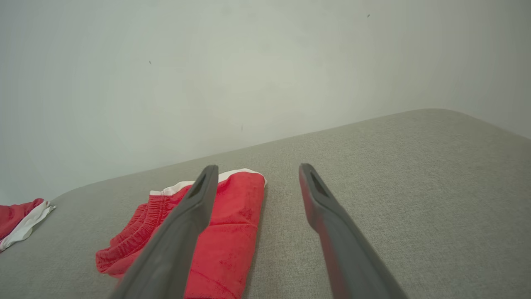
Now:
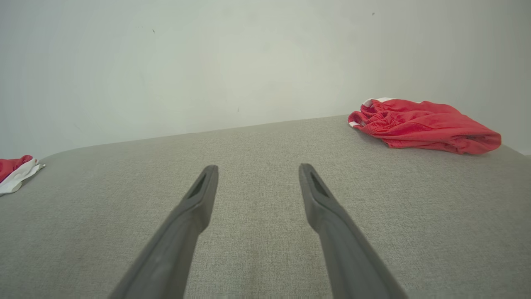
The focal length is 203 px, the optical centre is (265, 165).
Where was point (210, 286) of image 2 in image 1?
out of view
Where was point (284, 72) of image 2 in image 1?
[282, 86]
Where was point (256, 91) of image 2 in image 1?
[255, 108]
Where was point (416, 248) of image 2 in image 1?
[447, 283]
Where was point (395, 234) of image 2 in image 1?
[420, 266]
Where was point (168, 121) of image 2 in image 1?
[172, 148]
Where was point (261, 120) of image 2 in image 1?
[263, 136]
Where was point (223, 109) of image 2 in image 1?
[224, 130]
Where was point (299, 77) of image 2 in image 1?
[297, 88]
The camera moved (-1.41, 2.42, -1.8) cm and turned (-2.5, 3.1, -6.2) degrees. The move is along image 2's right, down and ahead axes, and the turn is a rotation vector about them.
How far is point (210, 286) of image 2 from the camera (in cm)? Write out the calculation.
Match in image 1: out of view, so can't triangulate
Depth ≈ 17.7 cm
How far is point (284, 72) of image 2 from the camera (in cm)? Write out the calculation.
Match in image 1: (282, 86)
Lens distortion: small
Without the rotation = (282, 86) rotated by (2.5, -3.1, 6.2) degrees = (280, 78)
Shift in y = 78 - 72 = 6 px, too small to triangulate
Depth ≈ 57.7 cm
